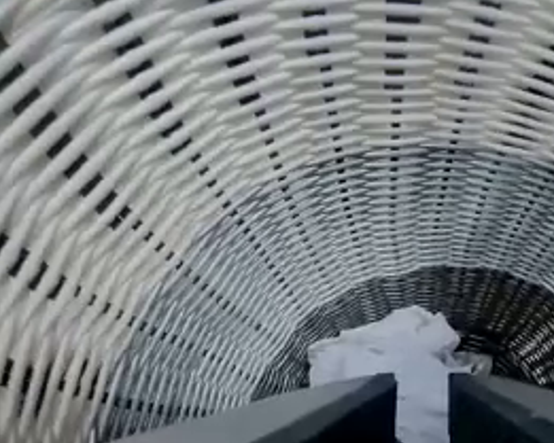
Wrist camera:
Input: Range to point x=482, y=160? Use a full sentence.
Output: The camera depth at point x=482, y=160 is 179 mm.
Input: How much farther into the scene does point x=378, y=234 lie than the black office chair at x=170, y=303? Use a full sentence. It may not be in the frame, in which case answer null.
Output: null
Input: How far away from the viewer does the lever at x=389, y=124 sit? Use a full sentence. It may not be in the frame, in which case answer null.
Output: null
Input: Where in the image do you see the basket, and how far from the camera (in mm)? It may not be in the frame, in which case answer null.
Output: x=378, y=54, 139 mm
